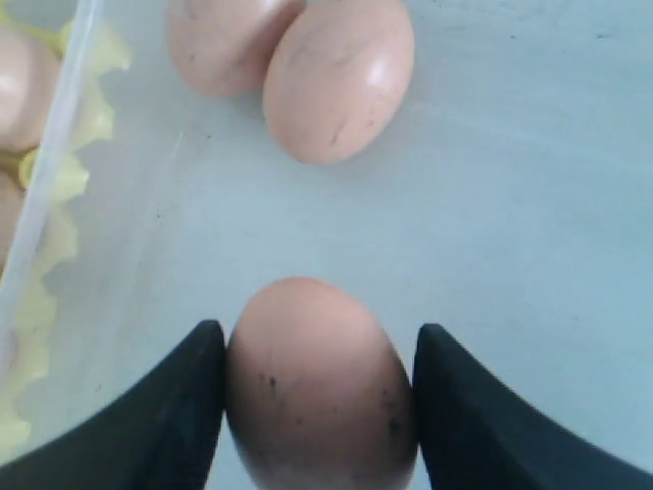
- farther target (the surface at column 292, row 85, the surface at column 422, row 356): the surface at column 292, row 85
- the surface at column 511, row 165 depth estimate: 17.1 cm
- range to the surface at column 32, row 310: 18.3 cm
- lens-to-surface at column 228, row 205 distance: 19.9 cm
